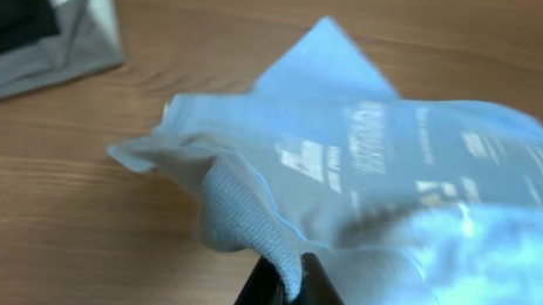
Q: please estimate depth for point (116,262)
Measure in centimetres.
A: Its depth is about 44.8 centimetres.
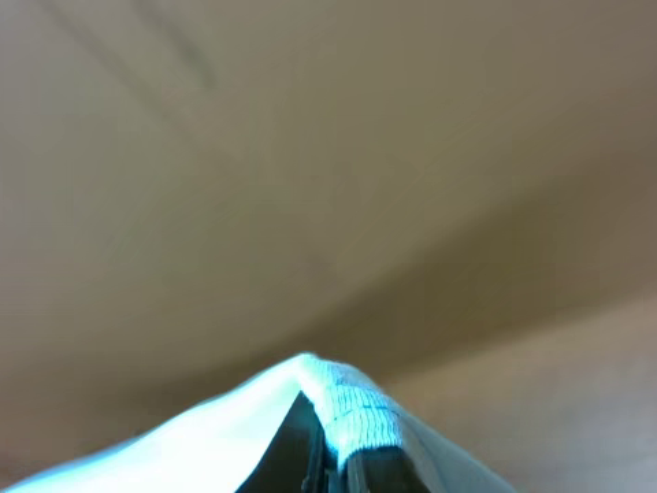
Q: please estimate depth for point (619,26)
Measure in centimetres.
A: Its depth is about 31.3 centimetres.
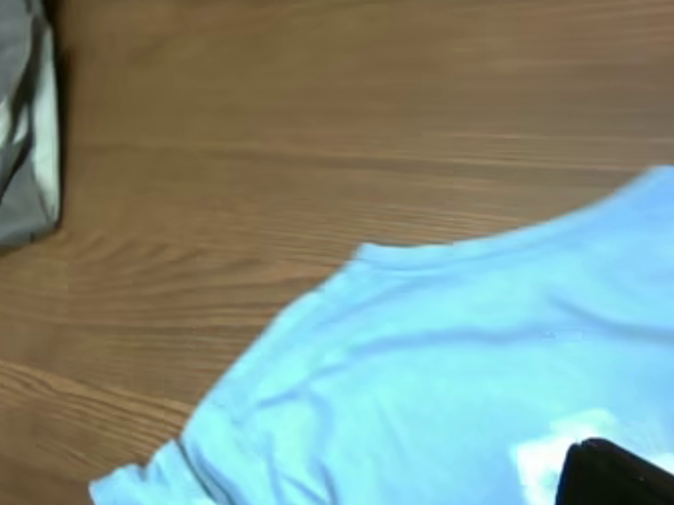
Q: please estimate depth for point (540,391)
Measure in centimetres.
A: Its depth is about 42.5 centimetres.
